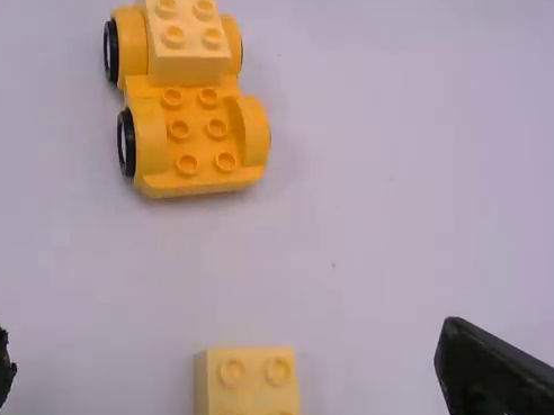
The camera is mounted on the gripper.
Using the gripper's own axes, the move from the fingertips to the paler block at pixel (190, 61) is 0.5 inches to the left, 1.6 inches up and 4.3 inches forward.
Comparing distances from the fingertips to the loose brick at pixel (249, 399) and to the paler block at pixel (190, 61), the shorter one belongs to the loose brick.
